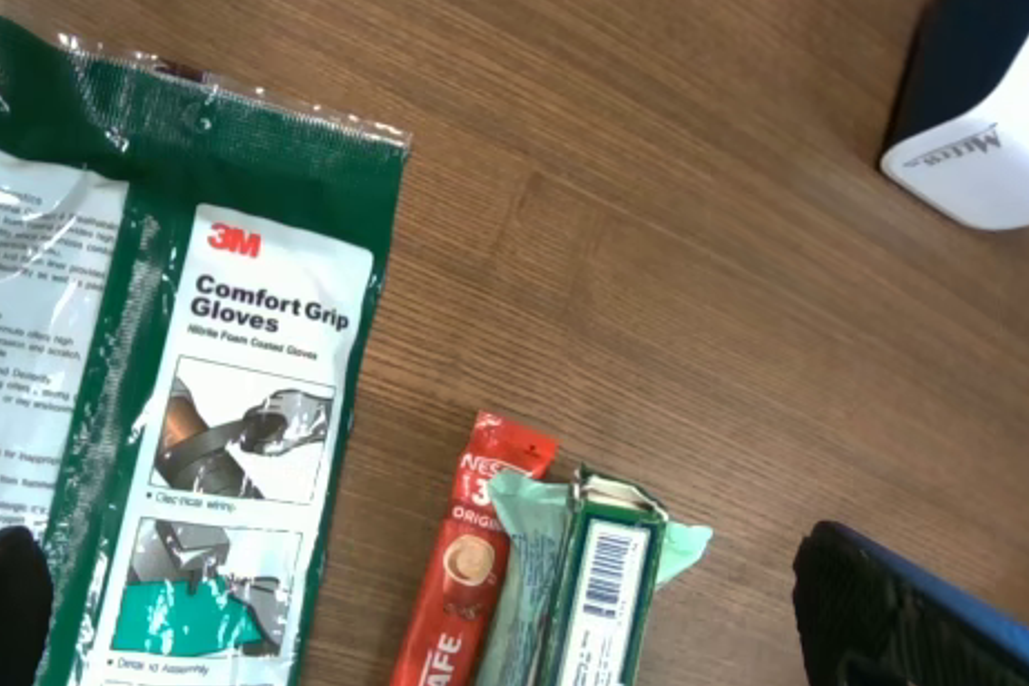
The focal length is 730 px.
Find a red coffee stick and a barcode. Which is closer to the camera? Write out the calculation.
Red coffee stick: pixel (506, 446), depth ≈ 25.5 cm
Barcode: pixel (611, 546), depth ≈ 20.1 cm
Comparison: 20.1 < 25.5
Closer: barcode
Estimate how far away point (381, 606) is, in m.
0.247
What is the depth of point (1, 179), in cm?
20.5
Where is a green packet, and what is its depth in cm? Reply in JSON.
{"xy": [141, 268], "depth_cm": 21.2}
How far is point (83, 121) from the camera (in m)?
0.217
